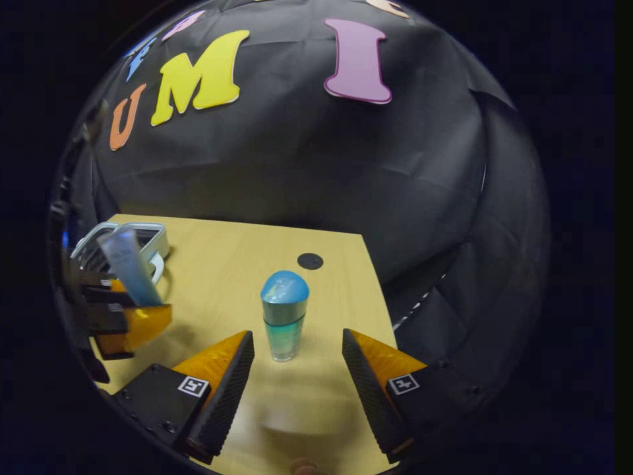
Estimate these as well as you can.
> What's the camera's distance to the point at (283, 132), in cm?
~41.5 cm
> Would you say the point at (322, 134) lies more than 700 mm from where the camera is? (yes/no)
No
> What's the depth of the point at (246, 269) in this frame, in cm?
~39.1 cm
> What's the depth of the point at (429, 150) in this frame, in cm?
~43.2 cm
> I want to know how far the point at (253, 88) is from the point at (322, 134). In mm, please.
~215 mm
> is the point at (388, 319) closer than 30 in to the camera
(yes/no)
Yes
